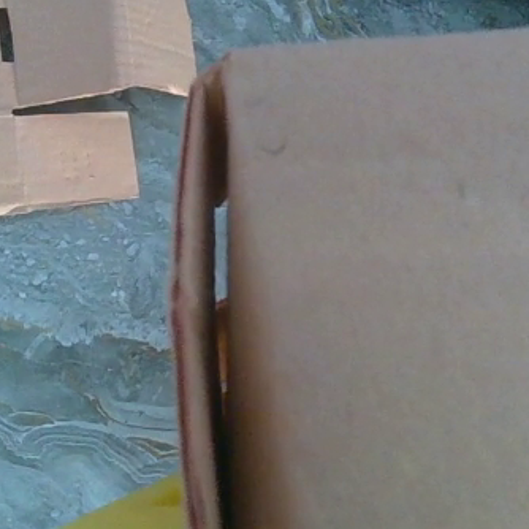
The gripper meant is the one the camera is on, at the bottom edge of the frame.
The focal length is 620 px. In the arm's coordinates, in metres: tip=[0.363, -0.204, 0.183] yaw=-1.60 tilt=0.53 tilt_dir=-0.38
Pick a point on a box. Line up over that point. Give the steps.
Box: pixel (471, 289)
Going straight down, the gripper lands at: (153, 380)
Offset right in the image ≈ 0.011 m
Offset up in the image ≈ 0.031 m
Image right, in the arm's axes = (cos(yaw), sin(yaw)) = (cos(-1.60), sin(-1.60)) = (-0.029, -1.000)
Image up, in the arm's axes = (-sin(yaw), cos(yaw)) = (1.000, -0.029)
Move = offset right * image right + offset up * image up = 0.011 * (-0.029, -1.000) + 0.031 * (1.000, -0.029) = (0.031, -0.012) m
Target = tip + move = (0.363, -0.204) + (0.031, -0.012) = (0.394, -0.216) m
Distance to move = sqrt(0.031^2 + (-0.012)^2) = 0.033 m
Already lined up (within 0.02 m)? 0.033 >= 0.02, so no
